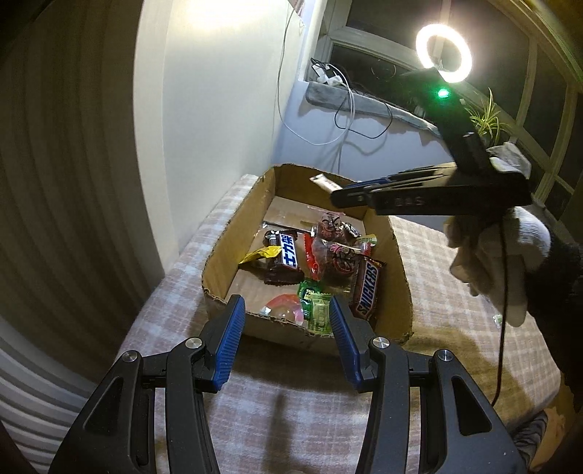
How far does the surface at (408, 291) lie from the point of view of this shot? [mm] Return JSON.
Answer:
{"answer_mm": 176}
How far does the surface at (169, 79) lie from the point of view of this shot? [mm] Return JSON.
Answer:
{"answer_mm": 134}
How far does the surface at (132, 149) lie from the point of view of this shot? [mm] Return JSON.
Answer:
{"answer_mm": 127}
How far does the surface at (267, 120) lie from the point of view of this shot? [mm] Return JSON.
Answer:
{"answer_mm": 478}
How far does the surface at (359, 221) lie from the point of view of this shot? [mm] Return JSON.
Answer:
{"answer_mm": 359}
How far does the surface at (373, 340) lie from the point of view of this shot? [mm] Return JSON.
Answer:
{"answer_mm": 76}
